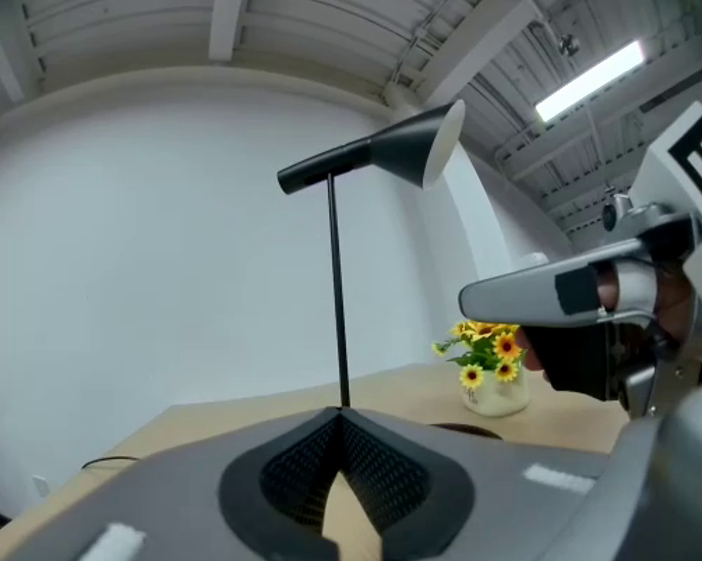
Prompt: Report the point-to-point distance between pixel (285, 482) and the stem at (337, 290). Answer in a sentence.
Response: My estimate is 0.230 metres.

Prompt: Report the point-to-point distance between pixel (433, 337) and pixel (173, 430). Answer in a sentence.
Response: My estimate is 1.130 metres.

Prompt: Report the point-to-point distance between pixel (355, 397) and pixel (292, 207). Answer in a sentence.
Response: My estimate is 0.808 metres.

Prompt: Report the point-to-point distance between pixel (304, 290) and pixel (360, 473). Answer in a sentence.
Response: My estimate is 0.766 metres.

